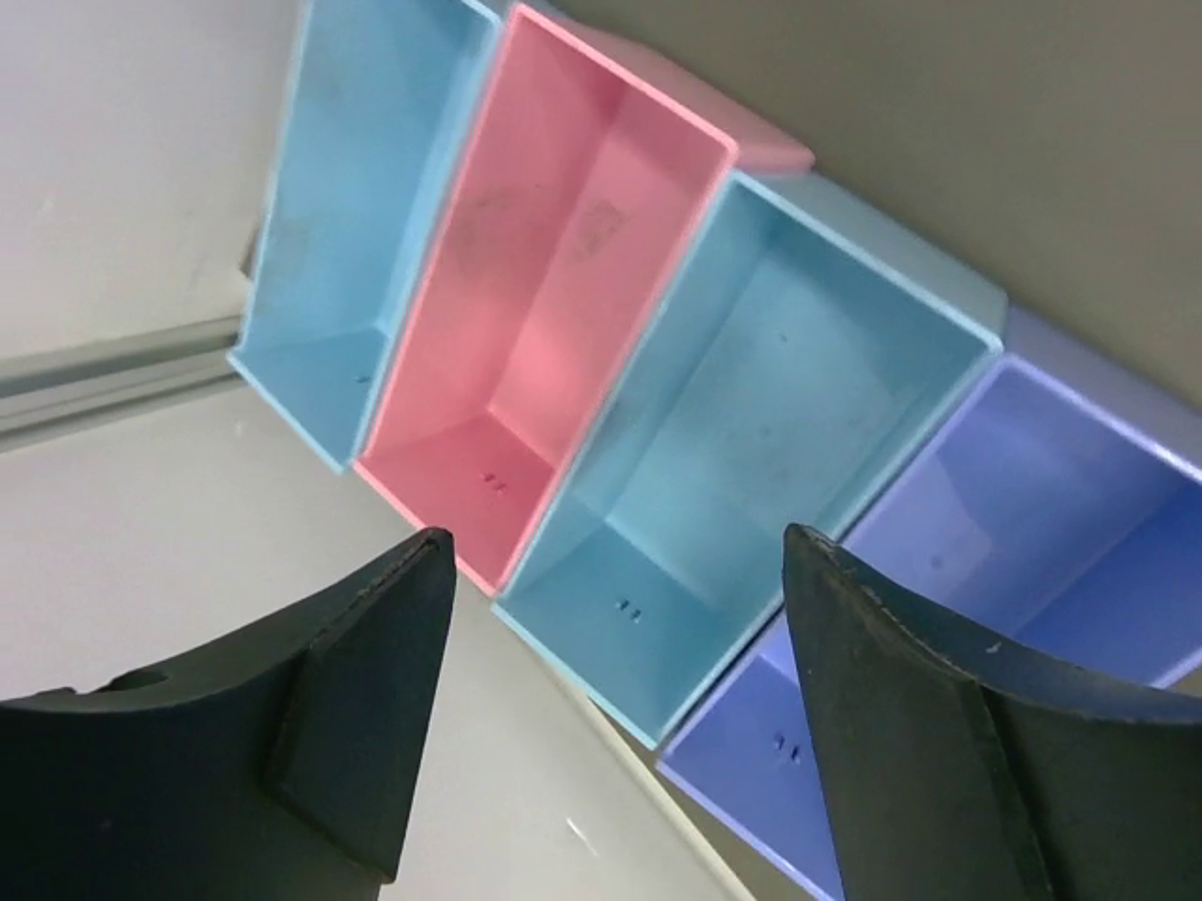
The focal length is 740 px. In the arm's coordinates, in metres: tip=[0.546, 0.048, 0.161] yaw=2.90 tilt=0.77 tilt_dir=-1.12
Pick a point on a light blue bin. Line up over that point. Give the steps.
Light blue bin: at (816, 338)
Spot straight below the gripper: (819, 410)
Error right in the picture ≈ -0.002 m
Error up in the picture ≈ 0.025 m
Picture right, in the arm's axes = (cos(yaw), sin(yaw)) = (cos(2.90), sin(2.90)) = (-0.971, 0.239)
Picture up, in the arm's axes = (-sin(yaw), cos(yaw)) = (-0.239, -0.971)
Move = error right × picture right + error up × picture up = -0.002 × (-0.971, 0.239) + 0.025 × (-0.239, -0.971) = (-0.004, -0.025) m
New position = tip + move = (0.546, 0.048) + (-0.004, -0.025) = (0.542, 0.023) m
Length of the move = √((-0.004)² + (-0.025)²) = 0.025 m
Lined up already (within 0.02 m)? 0.025 ≥ 0.02, so no
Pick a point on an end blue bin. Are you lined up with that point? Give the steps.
End blue bin: at (389, 74)
Spot straight below the gripper: (819, 410)
Error right in the picture ≈ -0.148 m
Error up in the picture ≈ 0.115 m
Picture right, in the arm's axes = (cos(yaw), sin(yaw)) = (cos(2.90), sin(2.90)) = (-0.971, 0.239)
Picture up, in the arm's axes = (-sin(yaw), cos(yaw)) = (-0.239, -0.971)
Move = error right × picture right + error up × picture up = -0.148 × (-0.971, 0.239) + 0.115 × (-0.239, -0.971) = (0.116, -0.147) m
New position = tip + move = (0.546, 0.048) + (0.116, -0.147) = (0.662, -0.099) m
Length of the move = √(0.116² + (-0.147)²) = 0.187 m
Lined up (within 0.02 m)? 0.187 ≥ 0.02, so no
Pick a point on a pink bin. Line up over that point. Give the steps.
Pink bin: at (603, 151)
Spot straight below the gripper: (819, 410)
Error right in the picture ≈ -0.082 m
Error up in the picture ≈ 0.088 m
Picture right, in the arm's axes = (cos(yaw), sin(yaw)) = (cos(2.90), sin(2.90)) = (-0.971, 0.239)
Picture up, in the arm's axes = (-sin(yaw), cos(yaw)) = (-0.239, -0.971)
Move = error right × picture right + error up × picture up = -0.082 × (-0.971, 0.239) + 0.088 × (-0.239, -0.971) = (0.059, -0.105) m
New position = tip + move = (0.546, 0.048) + (0.059, -0.105) = (0.605, -0.057) m
Length of the move = √(0.059² + (-0.105)²) = 0.120 m
Lined up already (within 0.02 m)? 0.120 ≥ 0.02, so no
